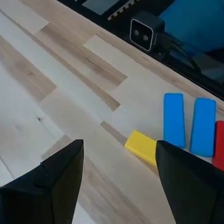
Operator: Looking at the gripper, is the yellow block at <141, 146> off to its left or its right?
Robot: right
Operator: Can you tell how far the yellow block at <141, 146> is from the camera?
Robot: 248 millimetres
